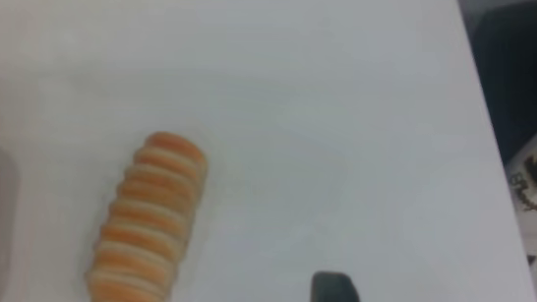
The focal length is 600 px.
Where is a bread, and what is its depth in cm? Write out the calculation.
Position in the image: (145, 233)
Edges: (110, 212), (188, 238)
Size in pixels = sqrt((188 - 110)**2 + (238 - 212)**2) = 82 px
Physical size ~ 6.1 cm
Distance from the camera = focal length * physical size / size in pixels = 600 * 6.1 / 82 = 44.6 cm
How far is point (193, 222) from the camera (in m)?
0.47
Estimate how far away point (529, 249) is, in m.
0.64
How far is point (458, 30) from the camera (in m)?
0.61
